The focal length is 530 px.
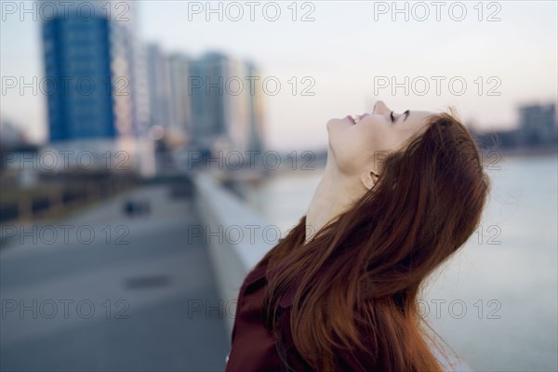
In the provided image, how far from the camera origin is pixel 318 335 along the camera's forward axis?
3.72ft

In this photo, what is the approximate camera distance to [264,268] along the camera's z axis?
169cm

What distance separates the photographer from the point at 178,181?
3559cm

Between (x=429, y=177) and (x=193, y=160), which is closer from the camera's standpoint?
(x=429, y=177)

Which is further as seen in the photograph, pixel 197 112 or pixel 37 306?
pixel 197 112

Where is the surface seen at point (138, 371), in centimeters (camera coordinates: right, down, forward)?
(-98, 129, 366)

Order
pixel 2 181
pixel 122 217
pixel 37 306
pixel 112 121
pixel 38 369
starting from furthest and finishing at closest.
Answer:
pixel 112 121 → pixel 2 181 → pixel 122 217 → pixel 37 306 → pixel 38 369

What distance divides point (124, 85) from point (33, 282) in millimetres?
2885

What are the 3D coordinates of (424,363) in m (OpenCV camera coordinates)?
(0.34, 0.41, 1.22)

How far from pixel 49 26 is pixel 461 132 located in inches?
2157

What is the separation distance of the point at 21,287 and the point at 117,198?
20304mm

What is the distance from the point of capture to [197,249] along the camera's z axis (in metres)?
9.44

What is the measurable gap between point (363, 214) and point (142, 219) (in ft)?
49.4

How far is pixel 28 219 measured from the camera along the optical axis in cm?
1498

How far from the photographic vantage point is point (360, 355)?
1155 mm

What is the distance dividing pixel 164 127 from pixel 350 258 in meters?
69.6

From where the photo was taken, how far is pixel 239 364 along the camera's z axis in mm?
1199

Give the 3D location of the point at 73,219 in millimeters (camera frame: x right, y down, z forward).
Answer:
(-6443, 1067, 16500)

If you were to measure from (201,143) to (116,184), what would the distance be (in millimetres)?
22144

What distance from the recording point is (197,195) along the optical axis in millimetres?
17172

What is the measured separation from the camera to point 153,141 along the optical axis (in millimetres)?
69250

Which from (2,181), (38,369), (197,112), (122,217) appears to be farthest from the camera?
(197,112)
